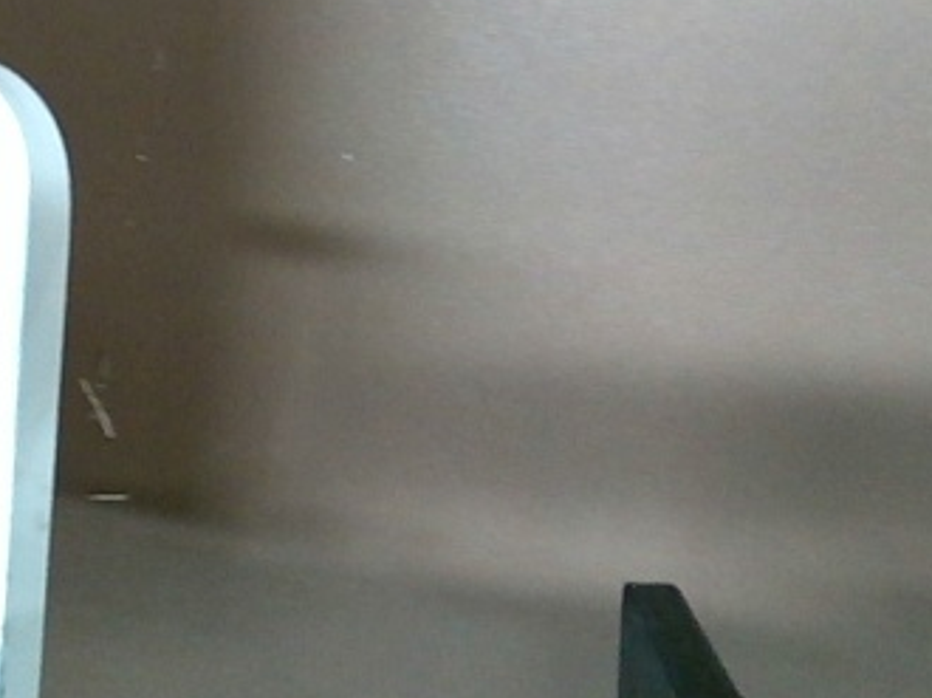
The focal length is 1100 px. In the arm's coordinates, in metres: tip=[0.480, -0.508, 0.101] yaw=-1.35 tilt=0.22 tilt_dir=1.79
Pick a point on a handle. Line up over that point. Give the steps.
Handle: pixel (7, 137)
Spot straight below the gripper: (427, 404)
Offset right in the picture ≈ -0.027 m
Offset up in the picture ≈ 0.073 m
Picture right, in the arm's axes = (cos(yaw), sin(yaw)) = (cos(-1.35), sin(-1.35)) = (0.219, -0.976)
Picture up, in the arm's axes = (-sin(yaw), cos(yaw)) = (0.976, 0.219)
Move = offset right * picture right + offset up * picture up = -0.027 * (0.219, -0.976) + 0.073 * (0.976, 0.219) = (0.065, 0.042) m
Target = tip + move = (0.480, -0.508) + (0.065, 0.042) = (0.545, -0.466) m
Length of the move = sqrt(0.065^2 + 0.042^2) = 0.077 m
Lined up before the move (within 0.02 m)? 0.077 >= 0.02, so no
